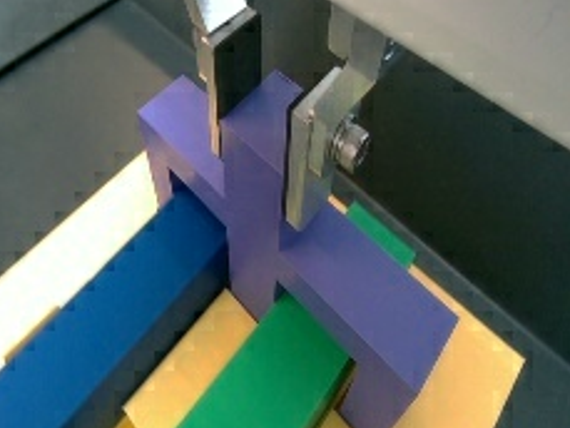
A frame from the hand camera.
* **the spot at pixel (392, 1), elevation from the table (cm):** 19.9
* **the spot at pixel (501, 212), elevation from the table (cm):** 4.4
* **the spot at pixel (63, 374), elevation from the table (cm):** 8.0
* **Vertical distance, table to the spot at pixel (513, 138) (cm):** 7.8
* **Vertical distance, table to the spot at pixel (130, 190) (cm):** 5.3
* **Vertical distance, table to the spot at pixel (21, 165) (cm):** 0.0
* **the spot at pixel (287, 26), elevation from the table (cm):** 6.3
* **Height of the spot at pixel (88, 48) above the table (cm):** 0.0
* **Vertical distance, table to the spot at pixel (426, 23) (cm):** 19.8
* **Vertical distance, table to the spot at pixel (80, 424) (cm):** 6.9
